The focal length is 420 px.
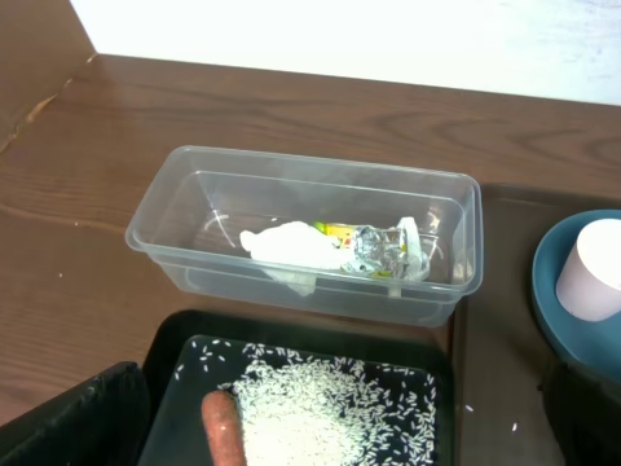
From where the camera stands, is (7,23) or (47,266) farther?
(7,23)

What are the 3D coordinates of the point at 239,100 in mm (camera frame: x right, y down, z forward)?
(-107, -204, 655)

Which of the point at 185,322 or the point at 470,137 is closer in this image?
the point at 185,322

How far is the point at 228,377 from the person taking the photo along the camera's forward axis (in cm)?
40.0

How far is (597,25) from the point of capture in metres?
0.507

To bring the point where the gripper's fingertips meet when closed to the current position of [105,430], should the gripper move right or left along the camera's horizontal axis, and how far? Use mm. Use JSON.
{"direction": "left", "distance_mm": 46}

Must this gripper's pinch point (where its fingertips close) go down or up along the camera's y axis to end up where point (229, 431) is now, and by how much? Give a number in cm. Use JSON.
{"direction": "down", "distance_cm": 13.0}

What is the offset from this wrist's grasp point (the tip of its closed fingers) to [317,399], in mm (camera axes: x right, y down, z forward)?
(1, 116, 285)

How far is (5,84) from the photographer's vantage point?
24.55 inches

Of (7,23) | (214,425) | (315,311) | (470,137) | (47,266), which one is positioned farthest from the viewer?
(7,23)

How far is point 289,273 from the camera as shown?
0.370 metres

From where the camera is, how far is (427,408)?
366 millimetres

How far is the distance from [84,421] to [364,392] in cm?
33.5

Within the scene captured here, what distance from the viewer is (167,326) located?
40.5 cm

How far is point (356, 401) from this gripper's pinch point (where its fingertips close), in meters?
0.306

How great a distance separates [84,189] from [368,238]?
38.4 centimetres

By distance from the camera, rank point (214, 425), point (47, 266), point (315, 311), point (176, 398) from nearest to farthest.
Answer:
point (214, 425) → point (176, 398) → point (315, 311) → point (47, 266)

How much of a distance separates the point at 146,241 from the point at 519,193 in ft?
1.375

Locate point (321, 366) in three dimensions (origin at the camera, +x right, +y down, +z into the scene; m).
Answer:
(0.011, 0.127, 0.398)

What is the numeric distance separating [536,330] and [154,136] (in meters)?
0.551

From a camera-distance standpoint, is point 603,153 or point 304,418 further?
point 603,153

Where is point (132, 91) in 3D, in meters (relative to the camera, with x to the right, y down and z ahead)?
(-0.282, -0.226, 0.689)

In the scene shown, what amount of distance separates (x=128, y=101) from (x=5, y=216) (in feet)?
0.794

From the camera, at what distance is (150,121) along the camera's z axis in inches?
25.27

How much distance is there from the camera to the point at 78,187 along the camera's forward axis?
573mm

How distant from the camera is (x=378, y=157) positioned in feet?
1.828

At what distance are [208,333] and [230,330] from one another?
0.074 ft
